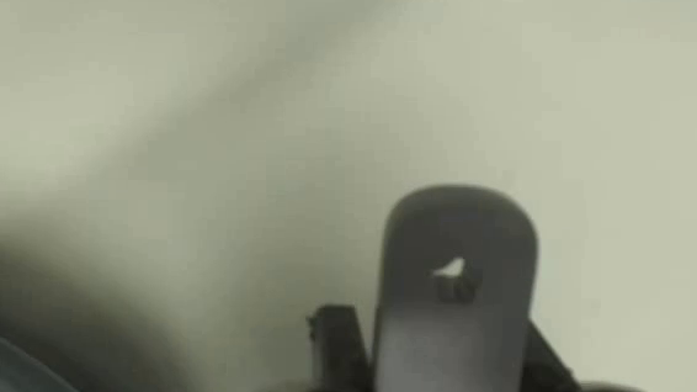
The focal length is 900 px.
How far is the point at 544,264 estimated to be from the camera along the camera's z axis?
0.29 metres

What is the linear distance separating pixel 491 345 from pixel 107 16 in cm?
15.3

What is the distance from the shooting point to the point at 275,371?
298 mm

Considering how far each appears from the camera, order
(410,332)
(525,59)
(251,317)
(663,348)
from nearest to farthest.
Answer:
(410,332), (525,59), (251,317), (663,348)

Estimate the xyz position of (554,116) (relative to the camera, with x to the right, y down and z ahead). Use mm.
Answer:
(59, -23, 270)

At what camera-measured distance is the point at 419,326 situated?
140 millimetres

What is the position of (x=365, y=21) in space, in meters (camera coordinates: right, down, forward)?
(0.004, -0.047, 0.252)

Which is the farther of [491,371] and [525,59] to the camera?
[525,59]

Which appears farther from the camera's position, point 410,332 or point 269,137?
point 269,137

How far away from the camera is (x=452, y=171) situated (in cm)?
27.4

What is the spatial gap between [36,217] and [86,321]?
0.128 feet

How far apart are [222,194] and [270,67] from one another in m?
0.04

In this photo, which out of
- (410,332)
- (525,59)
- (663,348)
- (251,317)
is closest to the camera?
(410,332)

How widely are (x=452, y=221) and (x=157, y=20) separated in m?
0.14

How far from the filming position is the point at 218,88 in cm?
25.5

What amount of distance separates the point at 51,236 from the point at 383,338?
160 millimetres

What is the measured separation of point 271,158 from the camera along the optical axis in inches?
10.47

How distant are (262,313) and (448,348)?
15.4 centimetres

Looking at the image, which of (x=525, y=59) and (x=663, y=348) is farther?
(x=663, y=348)

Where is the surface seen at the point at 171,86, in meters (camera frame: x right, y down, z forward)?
(-0.050, -0.031, 0.254)

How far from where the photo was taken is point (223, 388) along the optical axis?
29.9cm

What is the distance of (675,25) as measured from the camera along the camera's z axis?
26.3 centimetres

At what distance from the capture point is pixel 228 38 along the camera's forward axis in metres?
0.25
